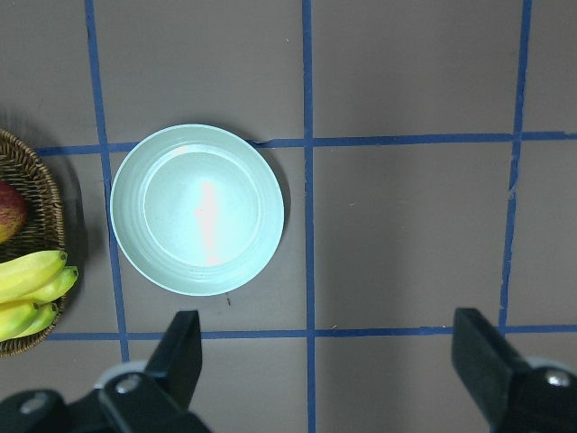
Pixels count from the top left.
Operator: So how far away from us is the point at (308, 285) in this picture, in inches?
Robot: Roughly 20 in from the viewpoint.
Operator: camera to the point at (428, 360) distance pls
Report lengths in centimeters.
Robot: Roughly 53 cm from the viewpoint.
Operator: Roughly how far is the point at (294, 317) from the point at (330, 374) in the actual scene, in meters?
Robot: The distance is about 0.09 m.
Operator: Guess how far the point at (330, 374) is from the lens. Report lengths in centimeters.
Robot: Around 54 cm.
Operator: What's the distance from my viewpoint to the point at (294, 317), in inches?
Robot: Around 21 in.
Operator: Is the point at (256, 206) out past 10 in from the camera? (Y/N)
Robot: Y
